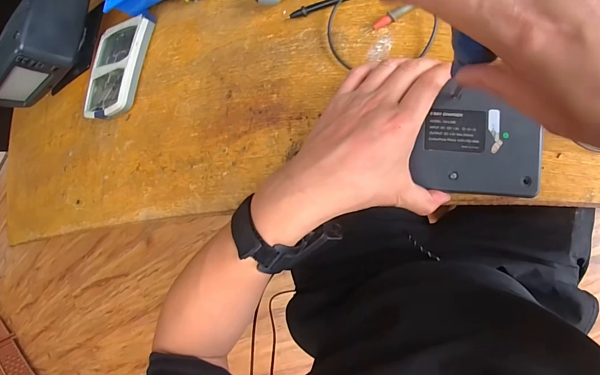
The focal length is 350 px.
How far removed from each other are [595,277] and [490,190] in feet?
3.49

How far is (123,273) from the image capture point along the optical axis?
5.196ft

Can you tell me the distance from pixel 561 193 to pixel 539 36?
0.26 meters

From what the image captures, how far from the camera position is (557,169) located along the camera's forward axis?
0.28 metres

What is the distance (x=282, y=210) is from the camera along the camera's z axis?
0.861 ft

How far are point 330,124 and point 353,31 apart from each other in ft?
0.46

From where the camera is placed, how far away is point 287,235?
270 mm

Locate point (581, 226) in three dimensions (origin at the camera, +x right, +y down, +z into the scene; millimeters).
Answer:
(393, 37, 378)

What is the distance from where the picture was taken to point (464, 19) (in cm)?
11.4

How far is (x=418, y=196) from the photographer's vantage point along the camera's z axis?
0.922 feet

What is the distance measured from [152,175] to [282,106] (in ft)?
0.64

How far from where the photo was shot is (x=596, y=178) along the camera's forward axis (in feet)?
0.86

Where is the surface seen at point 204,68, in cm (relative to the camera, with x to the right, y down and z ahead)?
(-12.8, -15.0, 41.4)

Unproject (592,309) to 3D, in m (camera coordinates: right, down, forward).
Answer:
(0.399, 0.156, 0.336)

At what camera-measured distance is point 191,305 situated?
11.96 inches

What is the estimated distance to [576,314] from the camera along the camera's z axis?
33.9 cm

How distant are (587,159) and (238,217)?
13.41 inches

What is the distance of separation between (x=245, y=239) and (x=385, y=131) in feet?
0.44
